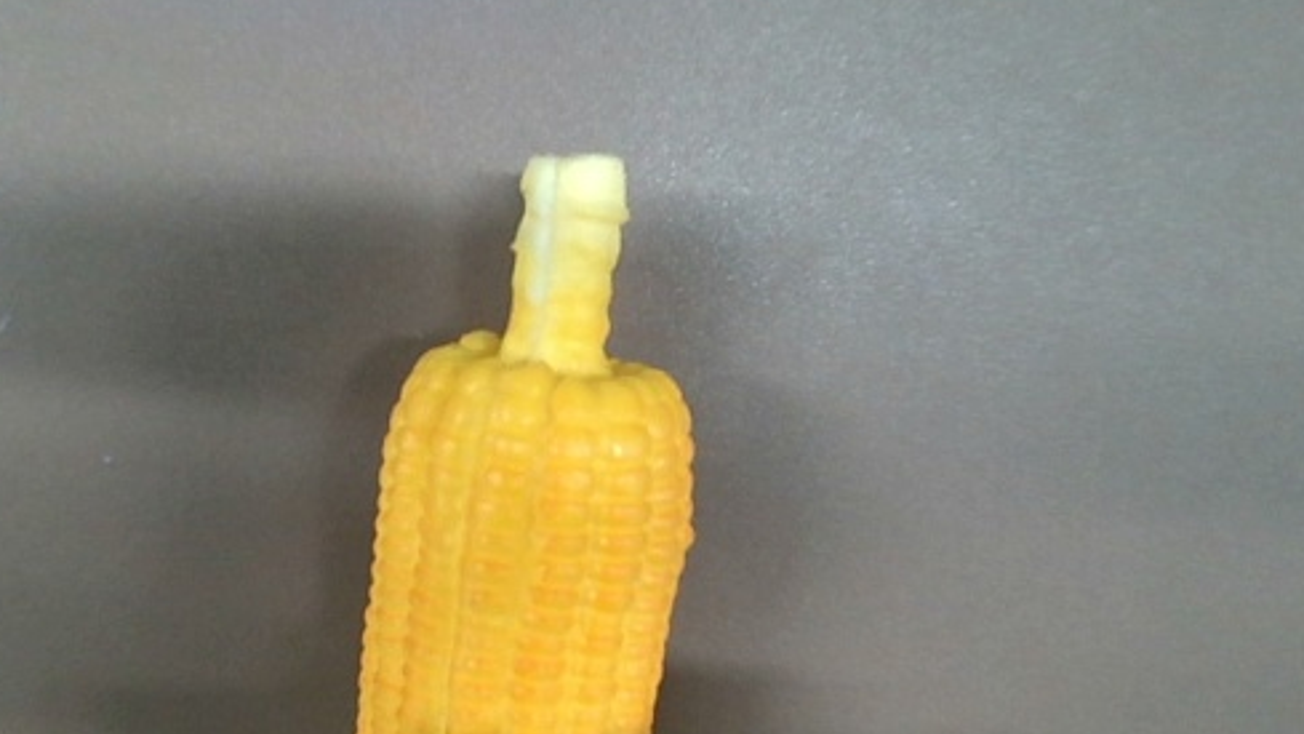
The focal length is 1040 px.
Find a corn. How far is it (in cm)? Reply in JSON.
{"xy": [534, 484], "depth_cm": 14.3}
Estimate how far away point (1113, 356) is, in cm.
17.2
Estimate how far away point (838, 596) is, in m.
0.18
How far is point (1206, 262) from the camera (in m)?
0.17
